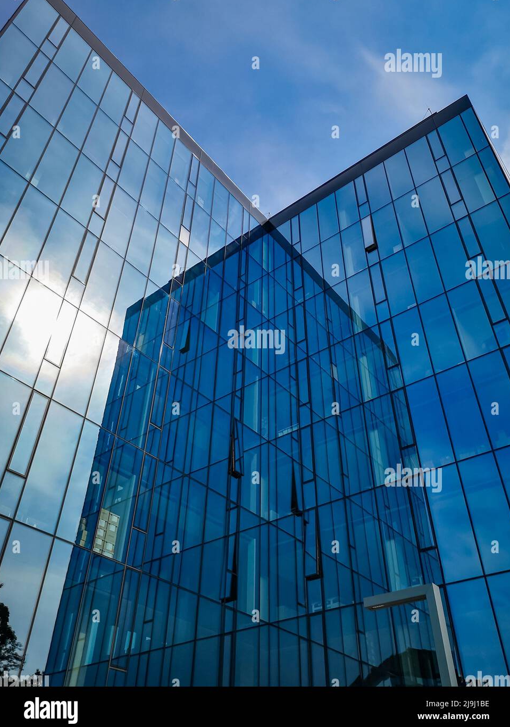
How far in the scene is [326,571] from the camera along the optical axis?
18774 millimetres

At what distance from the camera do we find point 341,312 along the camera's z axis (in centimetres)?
2453

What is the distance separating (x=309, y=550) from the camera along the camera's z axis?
19401 mm

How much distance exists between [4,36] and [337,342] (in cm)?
1648

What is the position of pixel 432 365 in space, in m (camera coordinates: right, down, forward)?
(6.48, 0.08, 20.17)

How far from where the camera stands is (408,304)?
2213 cm

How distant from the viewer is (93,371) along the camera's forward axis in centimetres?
1789

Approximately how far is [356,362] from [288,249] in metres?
9.39

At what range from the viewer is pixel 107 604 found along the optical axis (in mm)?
15942

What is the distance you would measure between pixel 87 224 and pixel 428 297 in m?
13.0

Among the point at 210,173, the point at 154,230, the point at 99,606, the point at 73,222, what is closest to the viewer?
the point at 99,606

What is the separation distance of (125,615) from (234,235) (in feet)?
63.3

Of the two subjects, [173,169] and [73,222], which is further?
[173,169]

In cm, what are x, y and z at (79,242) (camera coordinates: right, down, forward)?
(-595, -410, 1879)

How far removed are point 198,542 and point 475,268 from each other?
47.3 feet

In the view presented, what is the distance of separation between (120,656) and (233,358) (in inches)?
521

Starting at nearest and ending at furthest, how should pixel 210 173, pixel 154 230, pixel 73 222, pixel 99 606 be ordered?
pixel 99 606 < pixel 73 222 < pixel 154 230 < pixel 210 173

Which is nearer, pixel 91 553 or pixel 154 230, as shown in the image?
pixel 91 553

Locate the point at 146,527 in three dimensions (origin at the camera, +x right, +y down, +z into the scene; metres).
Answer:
(-3.73, 5.65, 19.01)

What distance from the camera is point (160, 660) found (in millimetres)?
18034

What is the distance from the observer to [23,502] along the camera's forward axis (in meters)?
14.3

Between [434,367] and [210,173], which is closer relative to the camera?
[434,367]

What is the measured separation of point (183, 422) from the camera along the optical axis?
74.1ft
